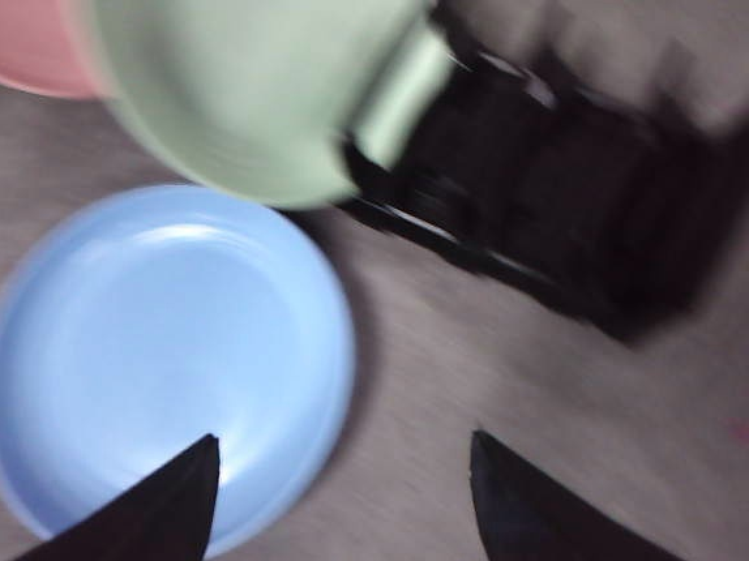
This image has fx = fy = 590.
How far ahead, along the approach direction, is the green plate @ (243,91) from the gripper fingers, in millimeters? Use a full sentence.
In the pointing direction, the distance still to close between the jaws and the green plate @ (243,91) is 219 mm.

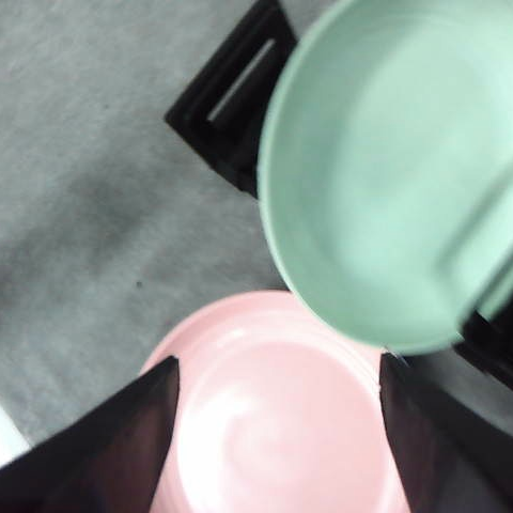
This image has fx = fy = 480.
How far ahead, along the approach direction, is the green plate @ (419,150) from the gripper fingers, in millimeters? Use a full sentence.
In the pointing direction, the distance still to close between the jaws and the green plate @ (419,150) is 192 mm.

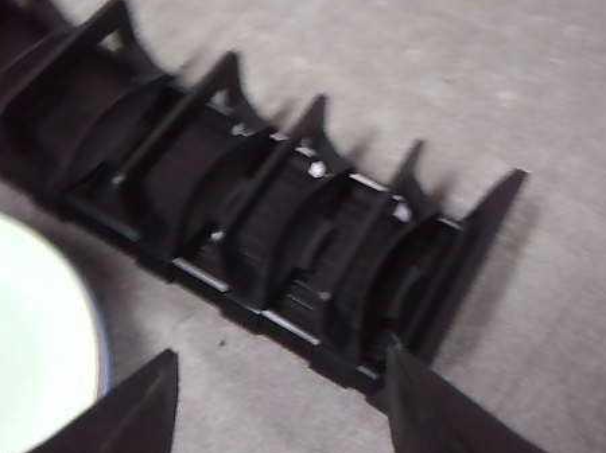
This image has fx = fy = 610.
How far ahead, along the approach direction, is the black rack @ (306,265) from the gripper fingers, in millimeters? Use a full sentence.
In the pointing direction, the distance still to close between the jaws and the black rack @ (306,265) is 203 mm.

